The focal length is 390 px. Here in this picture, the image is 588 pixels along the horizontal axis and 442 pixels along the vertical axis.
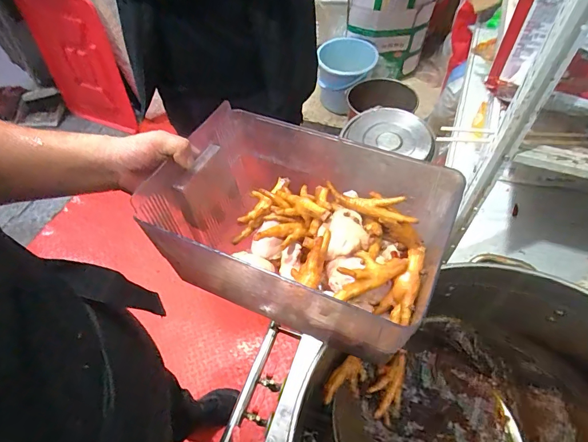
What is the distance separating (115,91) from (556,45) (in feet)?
5.94

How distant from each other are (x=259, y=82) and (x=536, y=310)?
2.295ft

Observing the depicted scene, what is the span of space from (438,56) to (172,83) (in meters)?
1.63

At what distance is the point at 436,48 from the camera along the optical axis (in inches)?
79.27

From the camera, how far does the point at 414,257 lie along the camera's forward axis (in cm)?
43.5

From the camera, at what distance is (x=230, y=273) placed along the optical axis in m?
0.42

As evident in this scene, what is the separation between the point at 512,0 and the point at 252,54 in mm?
609

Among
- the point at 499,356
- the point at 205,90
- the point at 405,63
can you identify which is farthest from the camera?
the point at 405,63

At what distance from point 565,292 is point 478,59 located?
93.0 cm

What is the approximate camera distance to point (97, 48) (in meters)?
1.62

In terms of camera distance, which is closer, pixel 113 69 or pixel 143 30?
pixel 143 30

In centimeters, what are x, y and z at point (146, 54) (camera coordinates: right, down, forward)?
(-34.2, -38.6, 89.1)

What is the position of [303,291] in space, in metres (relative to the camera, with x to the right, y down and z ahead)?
(0.009, 0.067, 0.370)

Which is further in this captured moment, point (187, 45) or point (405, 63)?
point (405, 63)

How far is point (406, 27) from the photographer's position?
1.96 metres

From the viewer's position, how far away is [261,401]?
103.6cm

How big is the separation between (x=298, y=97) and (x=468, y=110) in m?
0.77

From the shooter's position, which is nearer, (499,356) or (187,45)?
(499,356)

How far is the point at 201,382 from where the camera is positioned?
133.5cm

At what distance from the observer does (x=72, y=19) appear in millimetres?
1540

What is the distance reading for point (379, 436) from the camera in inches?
23.14

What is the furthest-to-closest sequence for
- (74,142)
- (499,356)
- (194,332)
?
(194,332)
(499,356)
(74,142)

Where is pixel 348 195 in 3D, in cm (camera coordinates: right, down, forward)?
(7.2, -3.4, 50.9)
